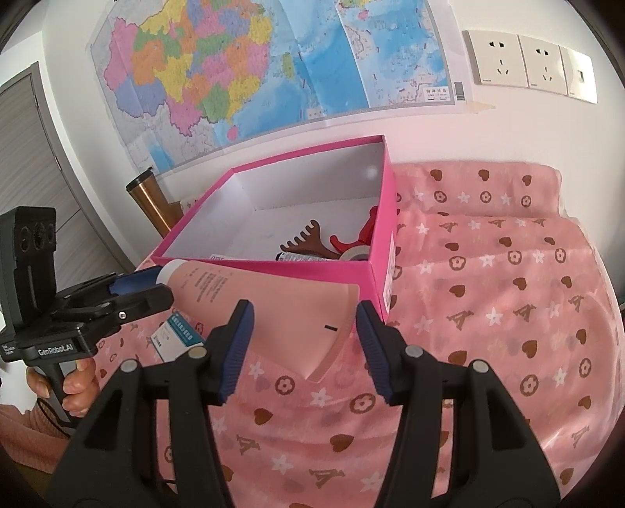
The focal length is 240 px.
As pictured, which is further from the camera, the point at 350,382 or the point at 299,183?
the point at 299,183

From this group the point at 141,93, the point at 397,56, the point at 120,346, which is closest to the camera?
the point at 397,56

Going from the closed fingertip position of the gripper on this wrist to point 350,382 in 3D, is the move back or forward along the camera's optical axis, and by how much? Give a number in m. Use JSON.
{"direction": "forward", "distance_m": 0.058}

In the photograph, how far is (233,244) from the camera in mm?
430

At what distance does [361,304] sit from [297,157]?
32.0cm

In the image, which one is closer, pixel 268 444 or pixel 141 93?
pixel 268 444

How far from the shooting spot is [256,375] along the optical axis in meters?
0.223

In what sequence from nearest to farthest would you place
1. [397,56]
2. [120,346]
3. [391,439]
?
[391,439] → [397,56] → [120,346]

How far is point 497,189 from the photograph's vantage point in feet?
0.888

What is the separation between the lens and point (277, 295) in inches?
5.18

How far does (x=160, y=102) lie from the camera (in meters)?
0.441

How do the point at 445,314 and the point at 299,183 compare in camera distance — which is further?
the point at 299,183

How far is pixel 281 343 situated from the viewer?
4.54 inches

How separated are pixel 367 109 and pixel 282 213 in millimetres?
242

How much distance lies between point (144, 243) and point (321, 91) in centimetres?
123.5

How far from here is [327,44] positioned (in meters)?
0.261

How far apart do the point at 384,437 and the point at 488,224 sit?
291mm

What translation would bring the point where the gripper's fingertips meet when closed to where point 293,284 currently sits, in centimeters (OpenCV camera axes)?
(-0.7, -1.4, 0.6)

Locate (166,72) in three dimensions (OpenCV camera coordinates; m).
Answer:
(-0.314, -0.394, 0.376)

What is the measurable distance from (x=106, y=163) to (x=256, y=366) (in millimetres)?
1115

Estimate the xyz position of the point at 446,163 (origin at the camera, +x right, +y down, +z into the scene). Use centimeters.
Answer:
(21.8, -12.4, 30.3)

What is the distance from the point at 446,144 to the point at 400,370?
354mm

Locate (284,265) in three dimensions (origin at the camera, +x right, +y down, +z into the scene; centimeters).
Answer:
(-1.4, 1.6, 18.4)

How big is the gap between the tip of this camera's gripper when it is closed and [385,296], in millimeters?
102

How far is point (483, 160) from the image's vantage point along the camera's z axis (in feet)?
0.917

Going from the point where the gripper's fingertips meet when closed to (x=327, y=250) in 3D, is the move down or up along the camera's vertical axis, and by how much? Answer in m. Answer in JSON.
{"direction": "up", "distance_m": 0.029}

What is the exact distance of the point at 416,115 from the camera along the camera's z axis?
11.38 inches
